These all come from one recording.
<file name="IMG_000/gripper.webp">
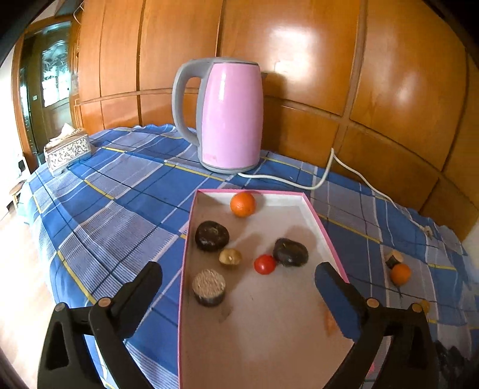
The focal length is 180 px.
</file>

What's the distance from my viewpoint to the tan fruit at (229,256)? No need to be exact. Approximately 21 centimeters.
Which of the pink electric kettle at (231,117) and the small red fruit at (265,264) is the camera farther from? The pink electric kettle.
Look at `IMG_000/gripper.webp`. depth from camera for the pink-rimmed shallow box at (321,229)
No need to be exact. Approximately 25 centimeters.
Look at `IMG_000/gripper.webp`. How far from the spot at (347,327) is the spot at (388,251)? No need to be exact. Approximately 32 centimeters.
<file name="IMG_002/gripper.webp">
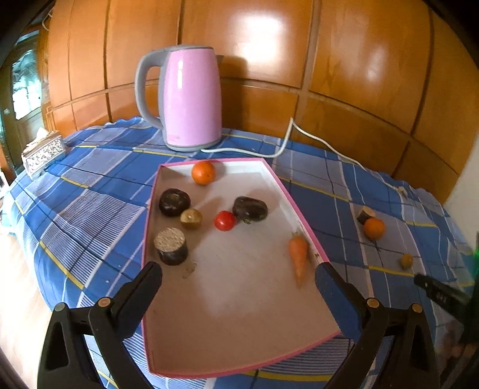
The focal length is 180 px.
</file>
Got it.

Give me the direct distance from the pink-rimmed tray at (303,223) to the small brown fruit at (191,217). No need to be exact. Approximately 14 centimeters.
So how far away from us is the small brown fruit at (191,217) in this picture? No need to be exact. Approximately 22 centimeters.
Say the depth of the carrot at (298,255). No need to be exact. Approximately 20 centimeters.
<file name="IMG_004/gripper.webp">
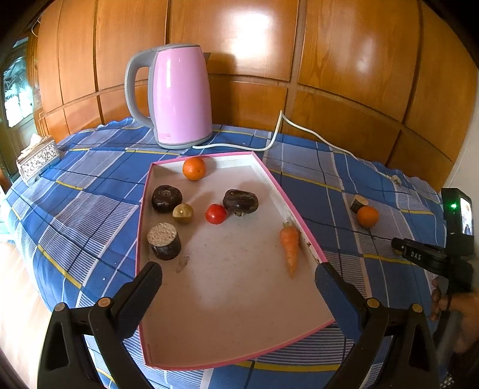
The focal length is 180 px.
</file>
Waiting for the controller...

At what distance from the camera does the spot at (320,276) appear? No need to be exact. Approximately 10 centimeters.
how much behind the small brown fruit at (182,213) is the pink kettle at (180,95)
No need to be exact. Approximately 9 centimeters.
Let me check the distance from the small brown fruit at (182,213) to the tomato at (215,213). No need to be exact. Approximately 4 centimeters.
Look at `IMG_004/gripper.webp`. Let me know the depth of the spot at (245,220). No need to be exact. Approximately 24 centimeters.
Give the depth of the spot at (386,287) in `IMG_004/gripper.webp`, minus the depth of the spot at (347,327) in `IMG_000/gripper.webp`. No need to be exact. 12 centimeters.
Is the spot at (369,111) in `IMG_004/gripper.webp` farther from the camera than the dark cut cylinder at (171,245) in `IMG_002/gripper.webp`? Yes.
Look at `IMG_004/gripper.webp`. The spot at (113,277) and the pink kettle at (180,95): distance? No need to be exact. Approximately 34 centimeters.
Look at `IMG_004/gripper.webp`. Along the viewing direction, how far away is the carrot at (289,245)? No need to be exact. Approximately 20 centimeters.
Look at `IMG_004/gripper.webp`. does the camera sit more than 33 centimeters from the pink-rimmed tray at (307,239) No.
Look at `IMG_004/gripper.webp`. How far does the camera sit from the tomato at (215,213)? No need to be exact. Approximately 22 centimeters.
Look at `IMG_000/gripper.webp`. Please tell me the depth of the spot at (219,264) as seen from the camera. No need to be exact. Approximately 22 centimeters.
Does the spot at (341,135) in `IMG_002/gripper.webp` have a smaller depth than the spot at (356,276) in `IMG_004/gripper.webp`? No.
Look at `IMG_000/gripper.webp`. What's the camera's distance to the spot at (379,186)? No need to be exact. Approximately 43 centimeters.
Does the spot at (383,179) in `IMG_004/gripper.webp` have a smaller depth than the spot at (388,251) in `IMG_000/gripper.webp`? No.
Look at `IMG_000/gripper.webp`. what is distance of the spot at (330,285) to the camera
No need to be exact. Approximately 9 centimeters.
